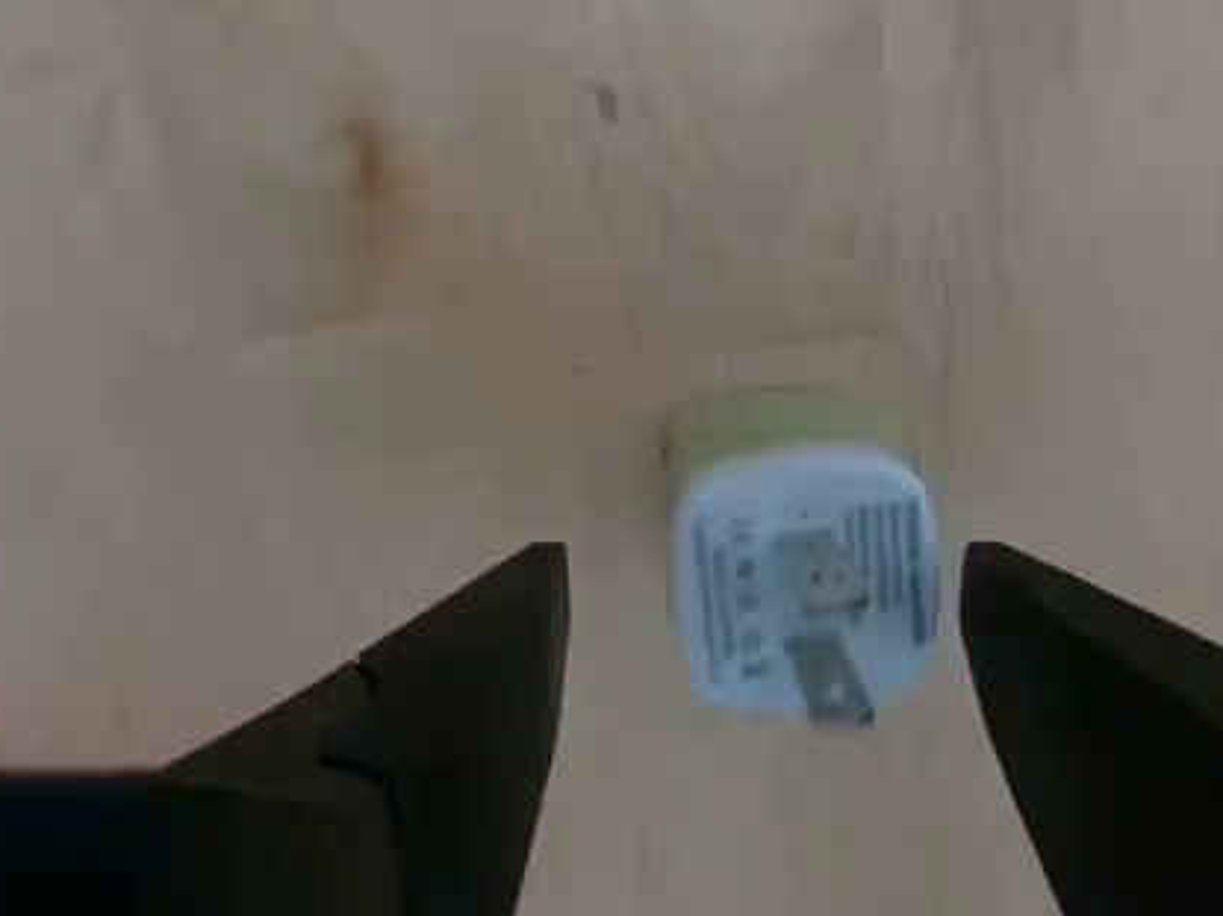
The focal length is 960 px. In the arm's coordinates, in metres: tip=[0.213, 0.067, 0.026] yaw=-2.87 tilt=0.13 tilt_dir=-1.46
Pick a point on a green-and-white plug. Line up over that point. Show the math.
Green-and-white plug: pixel (806, 558)
Where the gripper would land: (763, 582)
Offset right in the picture ≈ 0.004 m
Offset up in the picture ≈ 0.003 m
Picture right, in the arm's axes = (cos(yaw), sin(yaw)) = (cos(-2.87), sin(-2.87)) = (-0.963, -0.268)
Picture up, in the arm's axes = (-sin(yaw), cos(yaw)) = (0.268, -0.963)
Move = offset right * picture right + offset up * picture up = 0.004 * (-0.963, -0.268) + 0.003 * (0.268, -0.963) = (-0.003, -0.004) m
Target = tip + move = (0.213, 0.067) + (-0.003, -0.004) = (0.210, 0.063) m
Distance to move = sqrt((-0.003)^2 + (-0.004)^2) = 0.005 m
Lined up before the move (within 0.02 m)? 0.005 < 0.02, so yes
